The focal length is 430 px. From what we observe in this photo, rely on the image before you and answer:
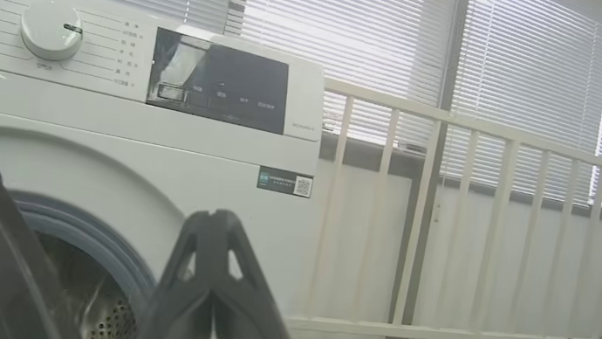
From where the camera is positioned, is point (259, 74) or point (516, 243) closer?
point (259, 74)

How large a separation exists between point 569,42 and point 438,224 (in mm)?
920

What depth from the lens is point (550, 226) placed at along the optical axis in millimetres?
1654

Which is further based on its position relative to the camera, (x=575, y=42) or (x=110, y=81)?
(x=575, y=42)

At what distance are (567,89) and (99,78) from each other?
183.1cm

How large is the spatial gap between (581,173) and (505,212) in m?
0.37

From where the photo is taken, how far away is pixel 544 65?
1721 millimetres

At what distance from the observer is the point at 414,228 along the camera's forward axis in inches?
56.99

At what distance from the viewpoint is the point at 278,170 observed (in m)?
0.47

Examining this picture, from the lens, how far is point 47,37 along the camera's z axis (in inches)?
13.30

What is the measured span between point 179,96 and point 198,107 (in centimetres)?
2.2

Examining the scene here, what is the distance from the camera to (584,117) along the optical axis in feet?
5.92

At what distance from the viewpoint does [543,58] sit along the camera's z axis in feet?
5.64

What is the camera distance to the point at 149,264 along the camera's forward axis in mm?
408

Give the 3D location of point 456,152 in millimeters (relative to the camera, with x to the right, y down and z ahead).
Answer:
(482, -56, 1463)

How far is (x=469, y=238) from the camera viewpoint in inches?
60.36

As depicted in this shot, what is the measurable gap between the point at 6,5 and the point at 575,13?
200.2 cm

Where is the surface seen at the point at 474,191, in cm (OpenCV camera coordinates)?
(55.1, 6.9, 151.9)

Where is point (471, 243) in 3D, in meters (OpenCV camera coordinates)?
(0.547, 0.239, 1.538)

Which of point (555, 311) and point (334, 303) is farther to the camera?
point (555, 311)

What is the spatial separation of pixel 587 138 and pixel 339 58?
1.07m

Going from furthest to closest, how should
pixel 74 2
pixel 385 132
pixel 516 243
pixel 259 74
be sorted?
1. pixel 516 243
2. pixel 385 132
3. pixel 259 74
4. pixel 74 2

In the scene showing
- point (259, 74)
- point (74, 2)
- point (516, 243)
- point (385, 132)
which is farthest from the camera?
point (516, 243)
